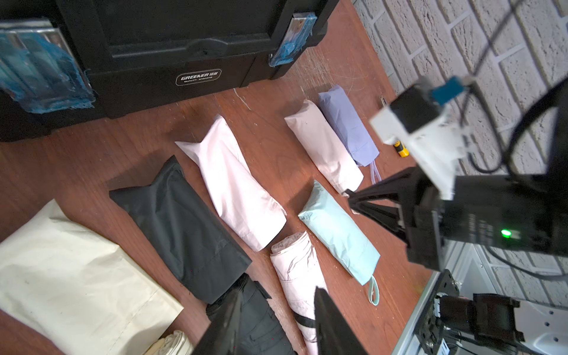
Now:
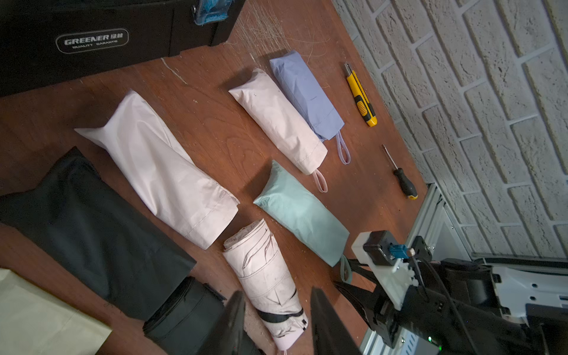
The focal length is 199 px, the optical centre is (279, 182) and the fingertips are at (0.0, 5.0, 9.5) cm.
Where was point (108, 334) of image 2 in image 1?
[180, 310]
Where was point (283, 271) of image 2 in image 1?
[320, 281]
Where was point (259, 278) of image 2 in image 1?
[300, 283]
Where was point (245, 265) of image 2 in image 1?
[290, 269]
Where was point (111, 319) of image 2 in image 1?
[181, 299]
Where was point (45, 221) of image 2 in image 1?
[152, 211]
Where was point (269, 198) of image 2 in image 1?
[312, 213]
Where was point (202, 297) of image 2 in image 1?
[255, 292]
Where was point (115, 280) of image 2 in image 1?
[190, 266]
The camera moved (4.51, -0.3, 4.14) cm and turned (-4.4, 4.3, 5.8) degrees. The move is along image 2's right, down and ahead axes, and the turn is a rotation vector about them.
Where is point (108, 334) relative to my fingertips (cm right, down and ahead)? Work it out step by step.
In image 1: (180, 310)
Lens distortion: small
With the camera's turn undone = (180, 310) rotated by (4.4, -4.3, -5.8) degrees = (179, 303)
Disparity in x = 179 - 108 = 71 px
Pixels from centre = 179 - 279 = -100 px
Depth = (focal length * move right - pixels from centre * move ahead) / disparity = (199 * 4.51 - (-100) * 4.14) / 71 = (897.49 - (-414)) / 71 = 1311.49 / 71 = 18.5 cm
Right of the camera ~ -16.0 cm
Down from the camera ~ 13.2 cm
From the fingertips = (right, down, depth) - fingertips = (-16.0, 13.2, 18.5) - (0.0, 5.0, 9.5) = (-16.0, 8.2, 9.0) cm
Between the fingers? no
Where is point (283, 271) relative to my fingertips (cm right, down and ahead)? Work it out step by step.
In image 1: (320, 281)
Lens distortion: small
With the camera's turn undone = (320, 281) rotated by (4.4, -4.3, -5.8) degrees = (312, 258)
Disparity in x = 312 - 283 = 29 px
Pixels from centre = 312 - 279 = 33 px
Depth = (focal length * move right - pixels from centre * move ahead) / disparity = (199 * 4.51 - 33 * 4.14) / 29 = (897.49 - 136.62) / 29 = 760.87 / 29 = 26.2 cm
Right of the camera ~ 0.5 cm
Down from the camera ~ 10.9 cm
From the fingertips = (right, down, depth) - fingertips = (0.5, 10.9, 26.2) - (0.0, 5.0, 9.5) = (0.5, 5.9, 16.7) cm
Between the fingers? no
